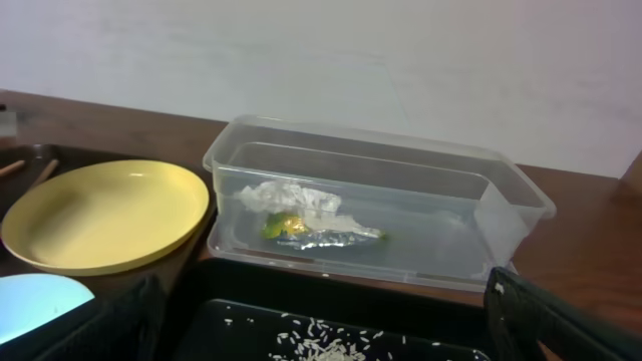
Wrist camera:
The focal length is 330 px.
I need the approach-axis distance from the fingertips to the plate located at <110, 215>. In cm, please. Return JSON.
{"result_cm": 22.9}
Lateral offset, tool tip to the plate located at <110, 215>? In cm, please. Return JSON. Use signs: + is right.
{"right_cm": -22.6}
